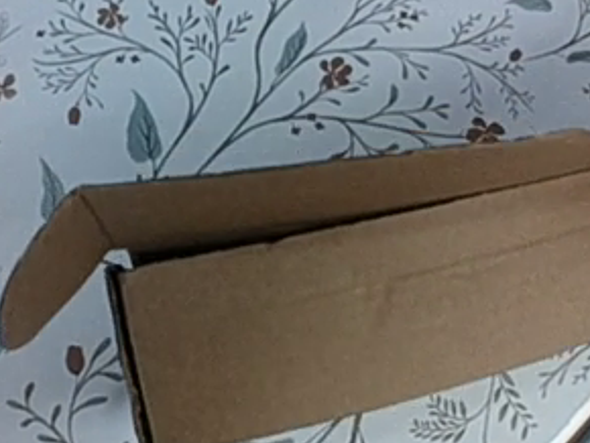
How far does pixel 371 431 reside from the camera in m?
0.266

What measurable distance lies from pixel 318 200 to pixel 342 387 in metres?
0.049

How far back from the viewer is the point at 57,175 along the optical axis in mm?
272

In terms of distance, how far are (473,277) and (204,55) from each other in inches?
6.52

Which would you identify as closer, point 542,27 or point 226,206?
point 226,206

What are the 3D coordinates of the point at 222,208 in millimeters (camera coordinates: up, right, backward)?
(3, -17, -160)

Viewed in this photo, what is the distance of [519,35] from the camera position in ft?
1.059

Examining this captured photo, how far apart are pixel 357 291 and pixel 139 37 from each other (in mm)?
171

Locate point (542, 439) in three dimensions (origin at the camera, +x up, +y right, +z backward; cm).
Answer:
(-9.5, 10.5, -27.5)

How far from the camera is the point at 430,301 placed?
0.598 ft

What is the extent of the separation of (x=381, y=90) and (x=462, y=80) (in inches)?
1.61

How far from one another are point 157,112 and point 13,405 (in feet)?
0.437

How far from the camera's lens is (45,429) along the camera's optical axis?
0.811ft

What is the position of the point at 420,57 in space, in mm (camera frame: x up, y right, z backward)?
(75, 58, -310)

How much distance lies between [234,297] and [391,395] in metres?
0.048

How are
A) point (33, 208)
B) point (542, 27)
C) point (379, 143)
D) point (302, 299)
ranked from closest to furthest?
point (302, 299) < point (33, 208) < point (379, 143) < point (542, 27)

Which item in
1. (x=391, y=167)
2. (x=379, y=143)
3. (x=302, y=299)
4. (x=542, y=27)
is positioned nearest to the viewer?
(x=391, y=167)

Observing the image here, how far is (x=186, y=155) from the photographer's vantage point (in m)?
0.282

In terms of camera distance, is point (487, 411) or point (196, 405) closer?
point (196, 405)

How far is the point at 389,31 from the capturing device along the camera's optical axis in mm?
311

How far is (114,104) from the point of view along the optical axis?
0.283 meters

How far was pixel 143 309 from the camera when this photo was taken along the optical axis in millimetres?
172

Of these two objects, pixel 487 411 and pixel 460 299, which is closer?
pixel 460 299
